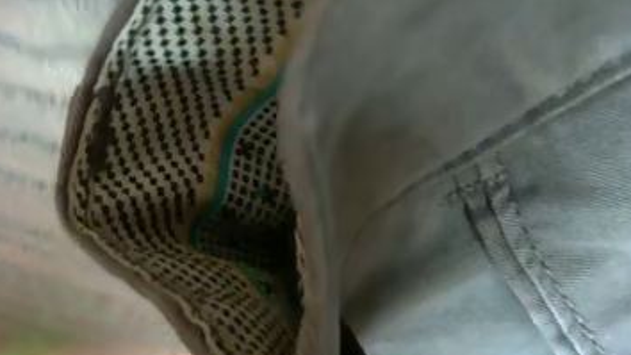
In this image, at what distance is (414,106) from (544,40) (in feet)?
0.068

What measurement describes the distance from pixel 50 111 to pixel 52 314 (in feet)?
0.164

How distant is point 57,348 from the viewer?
0.124 metres

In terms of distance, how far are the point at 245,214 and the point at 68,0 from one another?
0.042m

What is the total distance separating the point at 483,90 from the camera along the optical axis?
86 mm

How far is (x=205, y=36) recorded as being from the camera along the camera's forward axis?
0.077 m

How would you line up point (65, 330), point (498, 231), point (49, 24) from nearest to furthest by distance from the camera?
1. point (49, 24)
2. point (498, 231)
3. point (65, 330)

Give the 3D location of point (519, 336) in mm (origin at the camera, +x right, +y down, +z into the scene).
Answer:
(40, 31, 116)

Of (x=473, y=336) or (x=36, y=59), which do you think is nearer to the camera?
(x=36, y=59)

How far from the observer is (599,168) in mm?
92

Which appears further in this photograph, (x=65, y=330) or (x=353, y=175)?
(x=65, y=330)

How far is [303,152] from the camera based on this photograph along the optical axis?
8.6 centimetres

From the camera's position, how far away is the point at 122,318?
0.384 feet

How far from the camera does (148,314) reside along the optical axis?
116 millimetres

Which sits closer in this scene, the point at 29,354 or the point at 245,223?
the point at 245,223

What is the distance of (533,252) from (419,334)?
0.028m

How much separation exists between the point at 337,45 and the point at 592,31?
3.6 centimetres

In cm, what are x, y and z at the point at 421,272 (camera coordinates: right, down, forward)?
(1.9, 1.7, 10.5)

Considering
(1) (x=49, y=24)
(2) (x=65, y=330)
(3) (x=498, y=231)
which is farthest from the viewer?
(2) (x=65, y=330)

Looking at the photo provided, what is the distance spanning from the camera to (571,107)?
0.285 ft

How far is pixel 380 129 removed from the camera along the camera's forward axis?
0.292 feet

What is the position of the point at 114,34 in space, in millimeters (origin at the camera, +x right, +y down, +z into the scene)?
(-27, -19, 77)

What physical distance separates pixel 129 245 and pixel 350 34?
0.049 m
